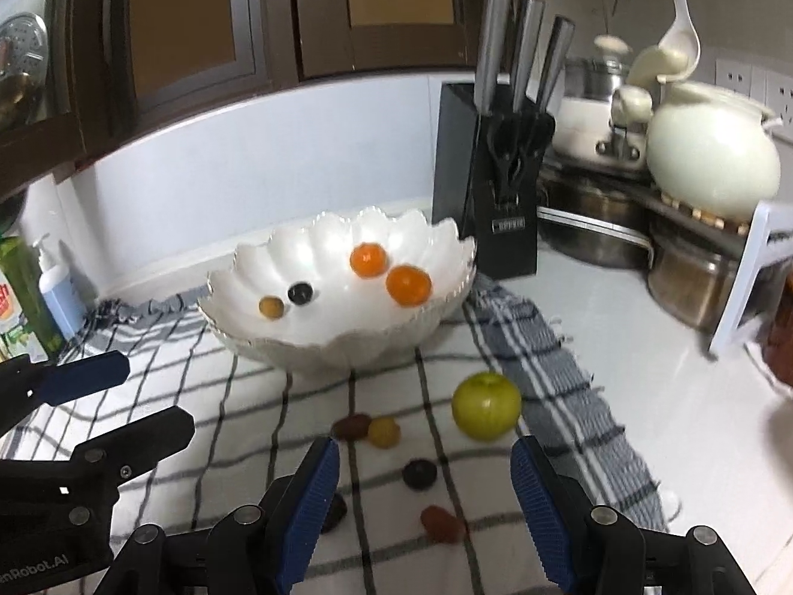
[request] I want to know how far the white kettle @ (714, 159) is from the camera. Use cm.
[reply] 22 centimetres
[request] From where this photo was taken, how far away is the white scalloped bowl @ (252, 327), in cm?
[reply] 36 centimetres
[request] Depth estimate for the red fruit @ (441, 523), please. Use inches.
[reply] 8 inches
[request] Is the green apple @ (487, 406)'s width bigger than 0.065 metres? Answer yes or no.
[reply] no
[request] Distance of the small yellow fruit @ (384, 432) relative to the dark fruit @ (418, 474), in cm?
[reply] 4 centimetres
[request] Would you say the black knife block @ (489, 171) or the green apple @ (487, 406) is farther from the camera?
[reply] the black knife block
